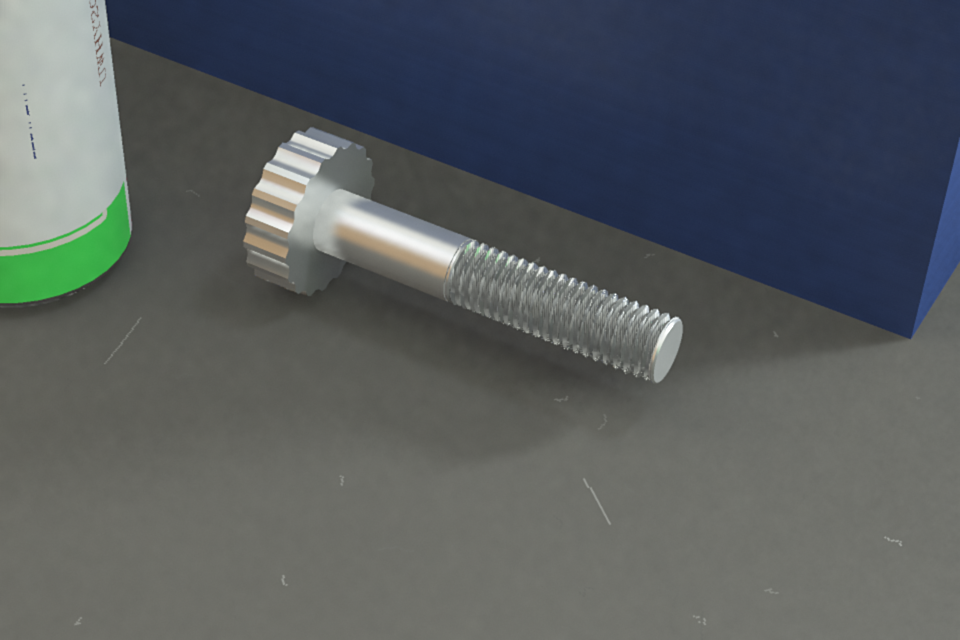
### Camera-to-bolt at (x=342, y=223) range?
Roughly 17.1in

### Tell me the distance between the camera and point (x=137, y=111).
Roughly 20.0in

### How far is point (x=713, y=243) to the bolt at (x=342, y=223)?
Roughly 3.7in

